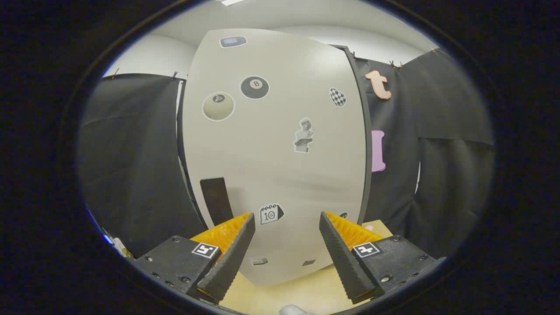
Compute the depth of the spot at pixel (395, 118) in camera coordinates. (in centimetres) 69.6
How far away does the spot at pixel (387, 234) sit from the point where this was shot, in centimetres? 53.3
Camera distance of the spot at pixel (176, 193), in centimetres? 76.8
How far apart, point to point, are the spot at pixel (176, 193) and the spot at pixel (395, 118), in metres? 1.670
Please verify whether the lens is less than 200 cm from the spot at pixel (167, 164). yes
